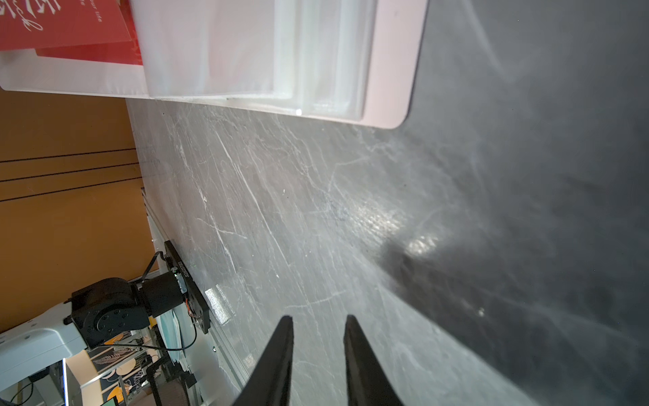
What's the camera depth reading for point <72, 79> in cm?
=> 23.7 centimeters
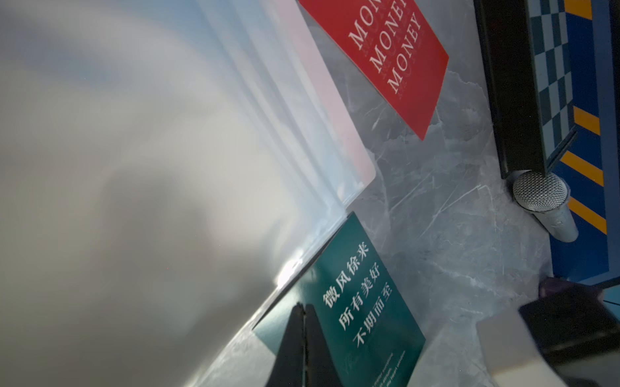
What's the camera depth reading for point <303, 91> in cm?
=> 13.1 centimeters
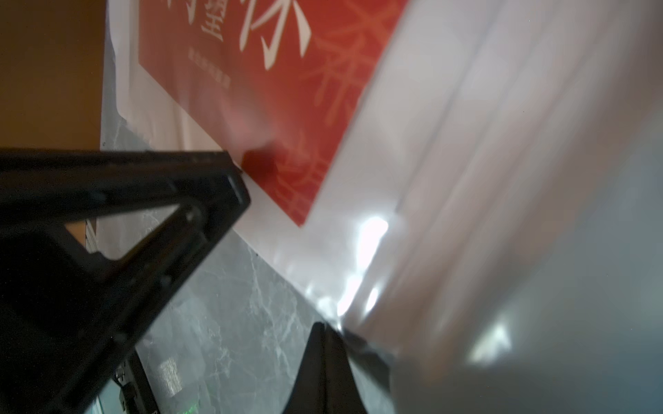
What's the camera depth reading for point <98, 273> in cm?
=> 8.2 centimeters
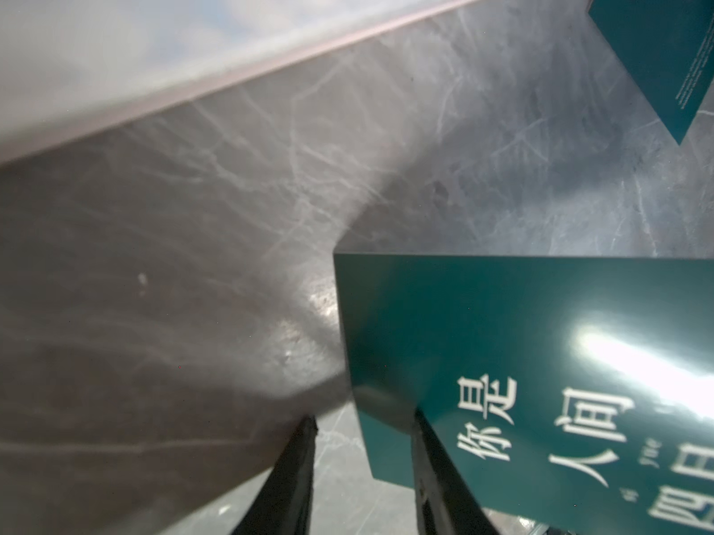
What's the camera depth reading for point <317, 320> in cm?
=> 8.7 centimeters
